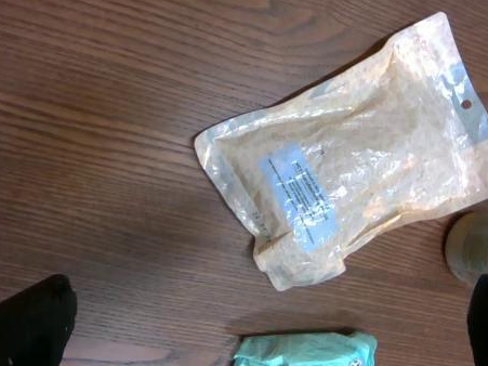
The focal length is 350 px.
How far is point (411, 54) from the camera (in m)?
0.286
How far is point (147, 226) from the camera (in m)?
0.264
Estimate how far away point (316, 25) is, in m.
0.284
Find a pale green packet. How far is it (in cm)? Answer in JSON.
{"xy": [331, 349], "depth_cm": 27.6}
